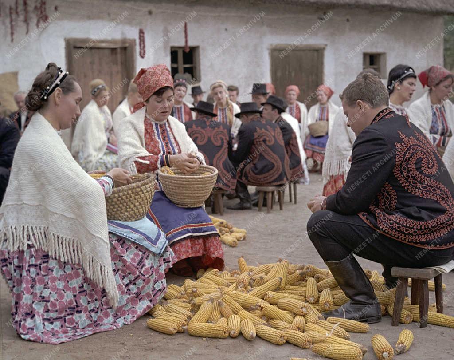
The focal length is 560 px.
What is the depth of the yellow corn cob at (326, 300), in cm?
435.9
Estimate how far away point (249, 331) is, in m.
3.918
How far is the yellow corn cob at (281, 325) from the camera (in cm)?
400.8
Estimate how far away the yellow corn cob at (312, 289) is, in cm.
448.8
